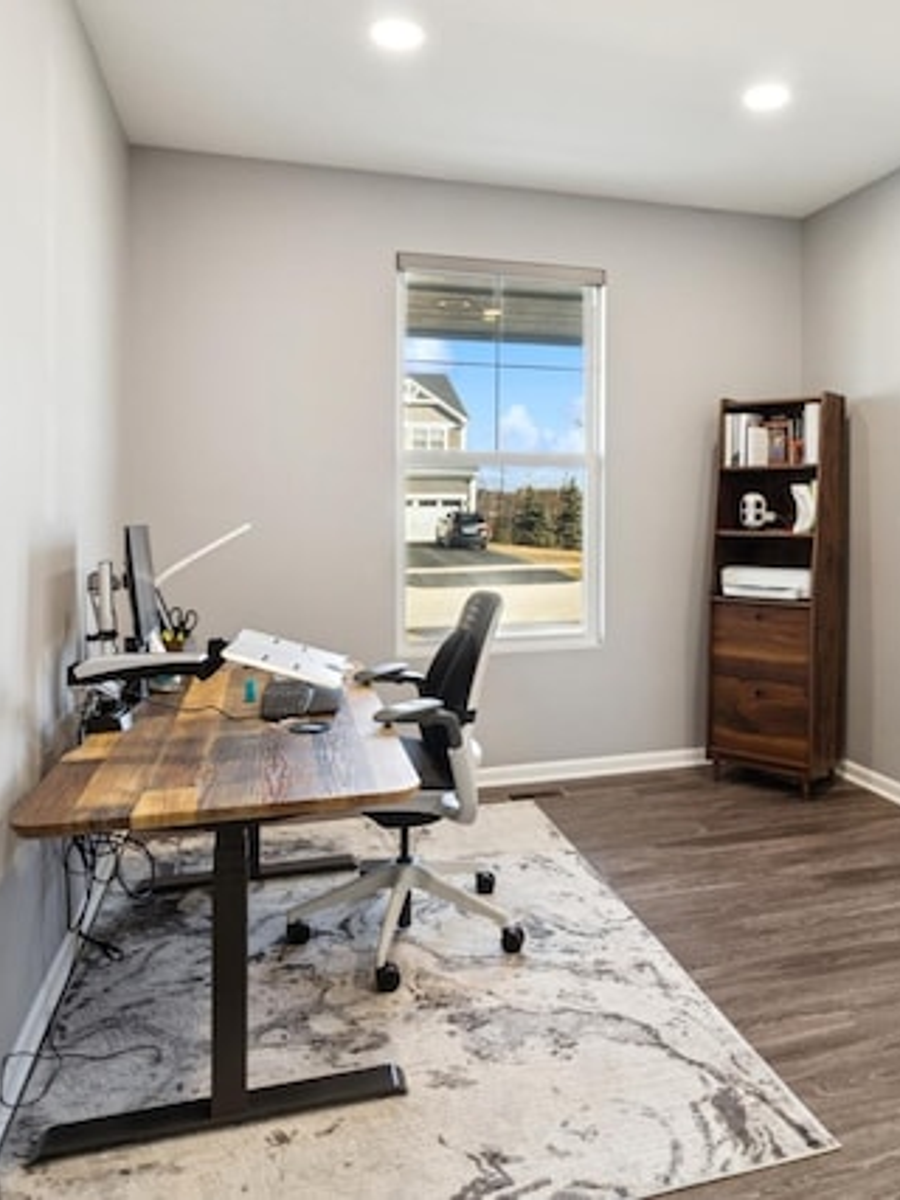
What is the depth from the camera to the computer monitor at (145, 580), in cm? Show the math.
Edge pixels: (134, 523), (149, 651)
Real size across the line of sight ≈ 38.3 cm
Apparent size = √((149 − 134)² + (651 − 523)²) = 129 px
Focal length ≈ 910 px
Distance from the camera = focal length × real size ÷ apparent size = 910 × 38.3 ÷ 129 = 270.2 cm
